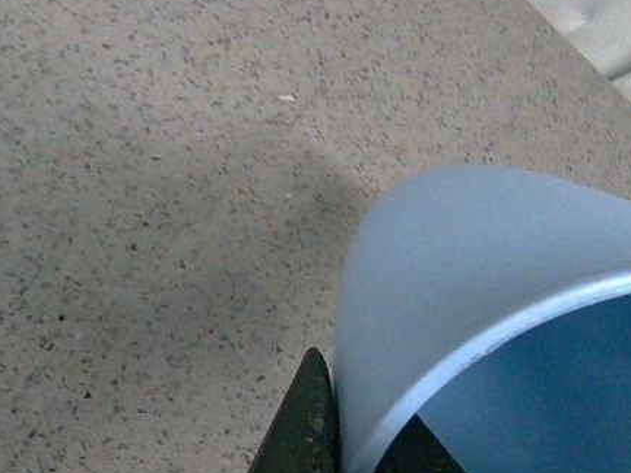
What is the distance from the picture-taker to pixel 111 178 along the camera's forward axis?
203 millimetres

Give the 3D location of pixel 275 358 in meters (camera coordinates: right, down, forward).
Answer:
(-0.015, 0.046, 0.219)

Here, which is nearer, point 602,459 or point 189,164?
point 602,459

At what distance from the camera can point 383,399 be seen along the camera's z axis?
0.07 meters

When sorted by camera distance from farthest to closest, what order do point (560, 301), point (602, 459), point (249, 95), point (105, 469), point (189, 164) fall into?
point (249, 95)
point (189, 164)
point (105, 469)
point (602, 459)
point (560, 301)

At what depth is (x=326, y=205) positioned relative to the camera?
247 mm

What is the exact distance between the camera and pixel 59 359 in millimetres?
180

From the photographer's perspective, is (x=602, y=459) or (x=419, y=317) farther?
(x=602, y=459)

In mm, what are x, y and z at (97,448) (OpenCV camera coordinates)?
(-70, 68, 180)

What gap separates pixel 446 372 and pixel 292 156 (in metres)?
0.19

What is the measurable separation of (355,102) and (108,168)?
11.7 cm

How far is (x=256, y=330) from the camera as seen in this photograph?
217mm

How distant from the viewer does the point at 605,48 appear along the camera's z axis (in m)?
0.37

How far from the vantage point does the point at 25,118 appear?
19.4 centimetres

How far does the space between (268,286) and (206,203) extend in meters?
0.04

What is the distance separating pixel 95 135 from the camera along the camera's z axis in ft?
0.67

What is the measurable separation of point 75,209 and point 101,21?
0.244 feet

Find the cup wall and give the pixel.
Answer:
(468, 275)
